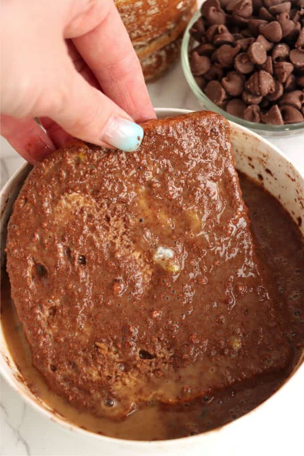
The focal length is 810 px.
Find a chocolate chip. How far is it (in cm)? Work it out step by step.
Location: (261, 83)
Edge pixels: (245, 84), (273, 82)
Size in pixels = sqrt((273 - 245)^2 + (84 - 82)^2) = 28 px
Real size ≈ 1.4 cm
Distance from the camera = focal length * real size / size in pixels = 810 * 1.4 / 28 = 40.5 cm
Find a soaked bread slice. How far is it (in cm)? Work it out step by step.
Location: (141, 270)
Edge pixels: (120, 152), (166, 403)
Size in pixels = sqrt((166 - 120)^2 + (403 - 152)^2) = 255 px
Real size ≈ 10.1 cm
Distance from the camera = focal length * real size / size in pixels = 810 * 10.1 / 255 = 32.1 cm
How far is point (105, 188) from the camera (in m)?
0.32
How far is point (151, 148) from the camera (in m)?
0.32
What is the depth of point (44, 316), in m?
0.32
